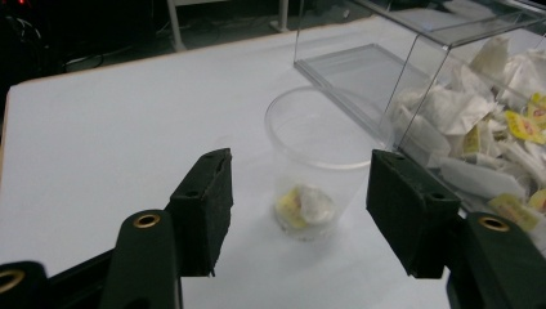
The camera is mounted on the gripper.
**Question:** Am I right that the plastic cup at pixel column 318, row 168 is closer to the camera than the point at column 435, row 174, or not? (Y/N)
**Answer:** Y

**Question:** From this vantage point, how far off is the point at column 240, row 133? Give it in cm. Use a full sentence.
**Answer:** The distance from the camera to the point at column 240, row 133 is 28.3 centimetres.

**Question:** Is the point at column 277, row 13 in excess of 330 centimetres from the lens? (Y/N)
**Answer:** N

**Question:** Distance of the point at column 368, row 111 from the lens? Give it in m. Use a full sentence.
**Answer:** Measured from the camera, the point at column 368, row 111 is 0.171 metres away.

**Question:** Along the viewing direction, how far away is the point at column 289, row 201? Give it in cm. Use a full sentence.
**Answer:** The camera sees the point at column 289, row 201 at a depth of 17.3 centimetres.

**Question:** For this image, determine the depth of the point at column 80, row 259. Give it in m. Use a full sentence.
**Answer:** The range from the camera to the point at column 80, row 259 is 0.189 metres.

